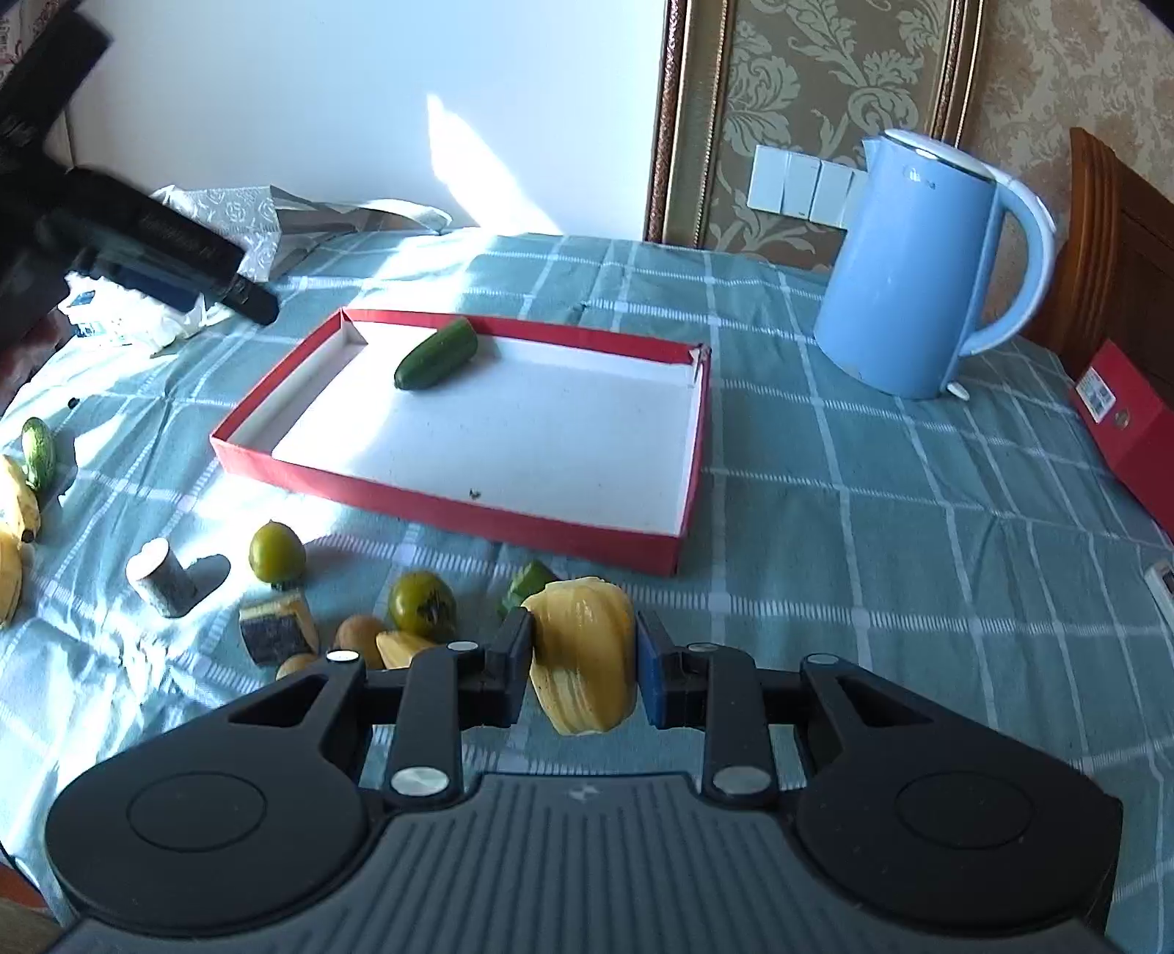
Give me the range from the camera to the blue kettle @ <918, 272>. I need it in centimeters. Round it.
~38 centimeters

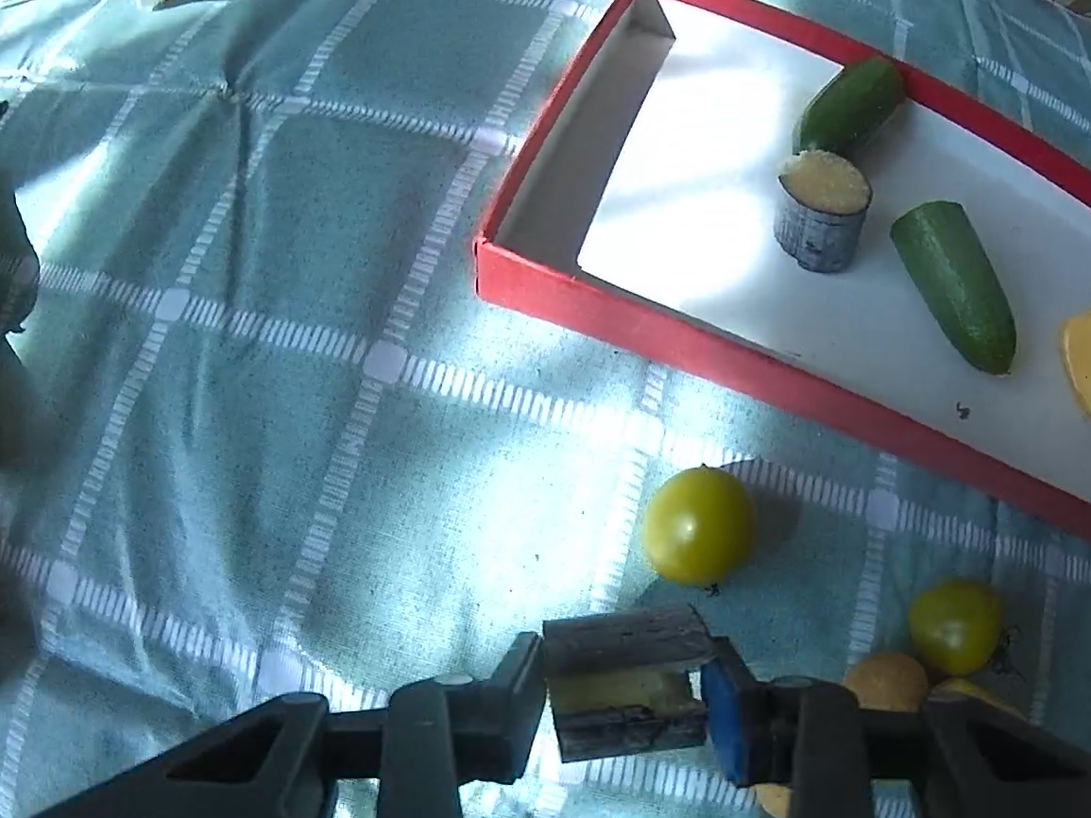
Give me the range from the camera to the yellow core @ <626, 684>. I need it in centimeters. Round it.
~13 centimeters

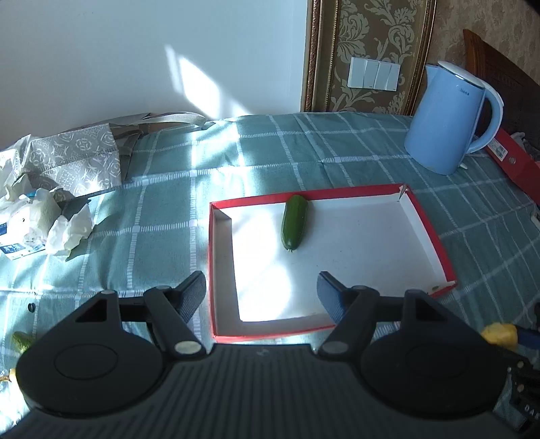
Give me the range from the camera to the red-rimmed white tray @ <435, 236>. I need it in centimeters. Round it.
~30 centimeters

